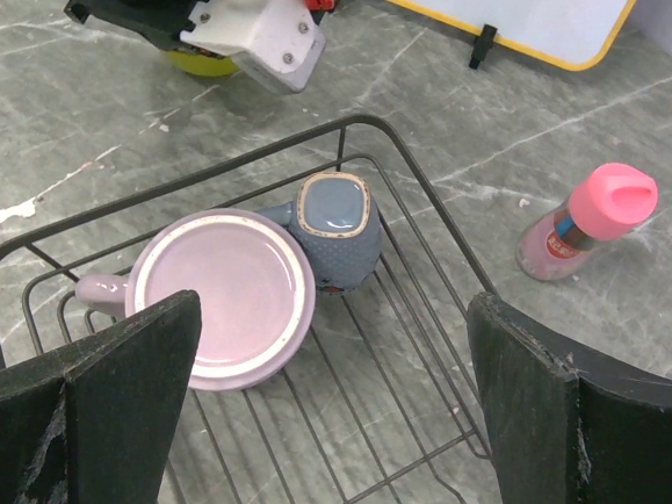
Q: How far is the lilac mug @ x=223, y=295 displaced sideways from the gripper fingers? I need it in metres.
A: 0.065 m to the left
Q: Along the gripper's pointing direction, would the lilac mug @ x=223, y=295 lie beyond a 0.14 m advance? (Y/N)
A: N
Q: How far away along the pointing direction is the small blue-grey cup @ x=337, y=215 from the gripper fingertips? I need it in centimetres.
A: approx. 11.7 cm
